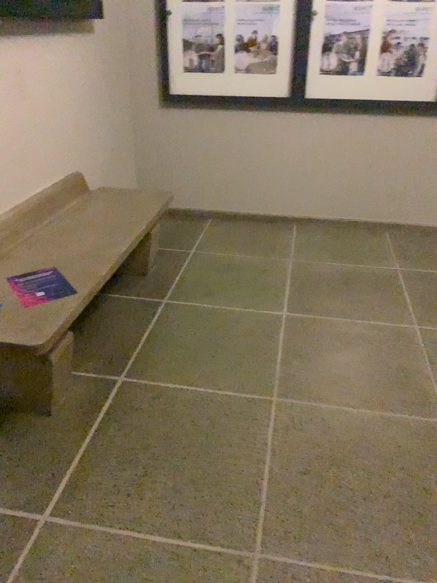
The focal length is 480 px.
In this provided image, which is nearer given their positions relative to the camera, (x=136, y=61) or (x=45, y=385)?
(x=45, y=385)

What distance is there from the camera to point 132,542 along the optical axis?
146cm

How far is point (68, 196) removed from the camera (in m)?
2.74

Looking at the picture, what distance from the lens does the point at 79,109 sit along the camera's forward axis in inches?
112

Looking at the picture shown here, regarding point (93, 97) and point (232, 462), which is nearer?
point (232, 462)

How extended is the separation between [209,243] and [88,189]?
917mm

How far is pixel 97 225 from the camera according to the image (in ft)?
8.19

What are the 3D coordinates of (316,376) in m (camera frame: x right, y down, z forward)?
(0.44, 0.40, 2.16)

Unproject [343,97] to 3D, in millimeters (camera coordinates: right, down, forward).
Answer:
(867, -1286, 3326)

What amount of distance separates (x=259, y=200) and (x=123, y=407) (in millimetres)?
2276

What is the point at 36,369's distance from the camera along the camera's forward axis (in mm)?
1846

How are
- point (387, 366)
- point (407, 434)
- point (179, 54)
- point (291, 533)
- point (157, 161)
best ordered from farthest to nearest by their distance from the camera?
point (157, 161) > point (179, 54) > point (387, 366) > point (407, 434) > point (291, 533)

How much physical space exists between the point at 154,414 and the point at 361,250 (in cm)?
203

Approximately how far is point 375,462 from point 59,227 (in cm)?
181

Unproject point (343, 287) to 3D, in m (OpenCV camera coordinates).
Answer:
(0.75, 0.01, 2.89)

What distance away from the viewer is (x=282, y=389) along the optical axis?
6.83 ft

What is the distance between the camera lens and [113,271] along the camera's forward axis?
234cm

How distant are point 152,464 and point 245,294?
1.30m

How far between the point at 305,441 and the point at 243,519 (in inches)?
16.1

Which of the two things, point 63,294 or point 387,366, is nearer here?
point 63,294

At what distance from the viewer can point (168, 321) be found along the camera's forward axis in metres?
2.55

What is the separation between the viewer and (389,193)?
3.58 m

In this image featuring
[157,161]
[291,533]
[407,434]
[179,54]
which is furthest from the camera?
[157,161]
